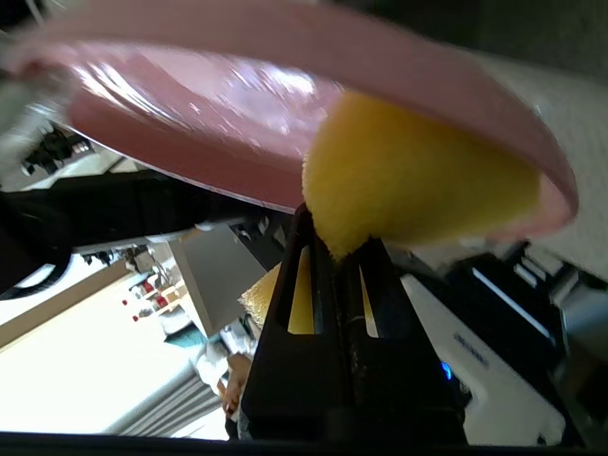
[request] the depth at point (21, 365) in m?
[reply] 3.18
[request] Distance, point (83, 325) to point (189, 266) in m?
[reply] 2.50
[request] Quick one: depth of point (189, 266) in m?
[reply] 1.49
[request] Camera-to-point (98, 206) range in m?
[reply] 0.39
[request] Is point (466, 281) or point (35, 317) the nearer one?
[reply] point (466, 281)
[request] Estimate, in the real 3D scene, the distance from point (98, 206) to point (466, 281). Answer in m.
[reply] 0.40
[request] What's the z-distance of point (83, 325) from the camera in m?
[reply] 3.40
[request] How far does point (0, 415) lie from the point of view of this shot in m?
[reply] 3.22
